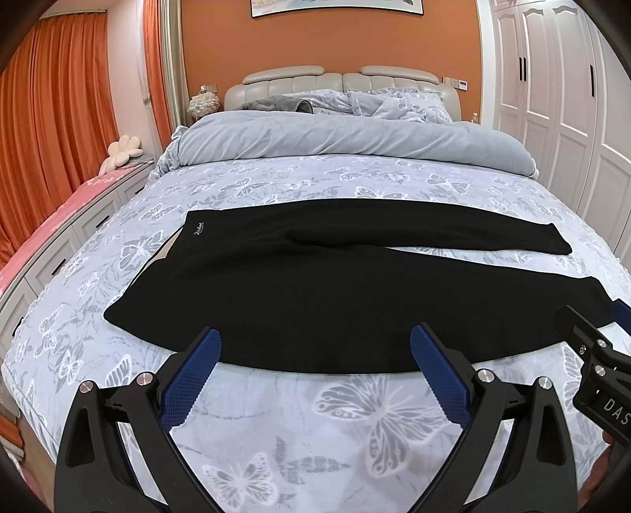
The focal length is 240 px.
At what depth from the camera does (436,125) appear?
31.91 inches

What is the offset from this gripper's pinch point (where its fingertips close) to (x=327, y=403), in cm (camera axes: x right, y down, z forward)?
(1.4, 10.6, 7.3)

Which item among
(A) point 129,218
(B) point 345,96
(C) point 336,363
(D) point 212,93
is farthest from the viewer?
(D) point 212,93

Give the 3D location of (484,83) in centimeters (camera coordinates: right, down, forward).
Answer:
(159.5, -161.9, 139.0)

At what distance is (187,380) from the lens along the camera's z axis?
0.08 meters

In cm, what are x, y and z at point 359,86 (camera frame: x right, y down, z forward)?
(33.1, -124.7, 143.6)

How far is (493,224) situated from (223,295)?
0.53m

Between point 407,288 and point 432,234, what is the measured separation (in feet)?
0.41

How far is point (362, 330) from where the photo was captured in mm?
268

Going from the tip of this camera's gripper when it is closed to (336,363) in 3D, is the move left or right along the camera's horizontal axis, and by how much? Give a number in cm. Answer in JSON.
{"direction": "right", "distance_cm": 2.4}

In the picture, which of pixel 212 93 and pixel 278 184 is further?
pixel 212 93

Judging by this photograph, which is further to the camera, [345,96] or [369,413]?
[345,96]

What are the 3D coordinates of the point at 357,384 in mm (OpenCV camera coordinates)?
(44, 128, 218)

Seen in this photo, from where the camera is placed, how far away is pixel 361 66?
4.819ft

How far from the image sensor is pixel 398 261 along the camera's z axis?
0.35 m

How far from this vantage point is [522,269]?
1.030 feet

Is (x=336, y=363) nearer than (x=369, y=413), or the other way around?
(x=369, y=413)

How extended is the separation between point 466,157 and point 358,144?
1.468 ft

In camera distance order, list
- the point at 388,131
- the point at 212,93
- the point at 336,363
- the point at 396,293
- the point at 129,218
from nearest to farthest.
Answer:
1. the point at 336,363
2. the point at 396,293
3. the point at 129,218
4. the point at 388,131
5. the point at 212,93

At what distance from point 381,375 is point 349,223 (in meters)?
0.25

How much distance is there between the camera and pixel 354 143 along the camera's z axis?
85.2 cm

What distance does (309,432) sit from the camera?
0.593ft

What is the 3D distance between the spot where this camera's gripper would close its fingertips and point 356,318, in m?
0.17

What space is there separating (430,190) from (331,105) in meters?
0.96

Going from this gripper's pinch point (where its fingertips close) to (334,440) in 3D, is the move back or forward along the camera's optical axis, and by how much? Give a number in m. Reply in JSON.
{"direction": "forward", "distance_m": 0.042}

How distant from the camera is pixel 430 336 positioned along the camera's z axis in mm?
96

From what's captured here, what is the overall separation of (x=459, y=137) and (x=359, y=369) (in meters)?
0.96
